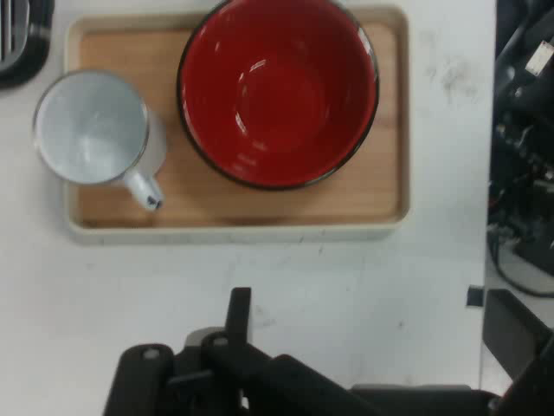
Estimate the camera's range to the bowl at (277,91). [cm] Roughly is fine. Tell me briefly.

It's 46 cm away.

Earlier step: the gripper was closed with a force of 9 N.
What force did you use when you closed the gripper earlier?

I closed the gripper with a force of 9 N.

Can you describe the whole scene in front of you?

You are looking down at a white, slightly marked tabletop with a light-edged tray holding a white mug on the left and a red bowl on the right. Black parts of your gripper show along the bottom of the view. Past the right edge of the table there is a dark, cluttered area with what looks like cables.

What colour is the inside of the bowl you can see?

The inside of the bowl is red.

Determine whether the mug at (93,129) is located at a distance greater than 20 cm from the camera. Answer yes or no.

yes

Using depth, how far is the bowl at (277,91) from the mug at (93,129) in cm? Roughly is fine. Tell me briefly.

Approximately 16 cm.

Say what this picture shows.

A white mug and a red bowl with a dark rim sit on a wooden-coloured tray with a pale border, on a white surface, with black gripper parts in the foreground.

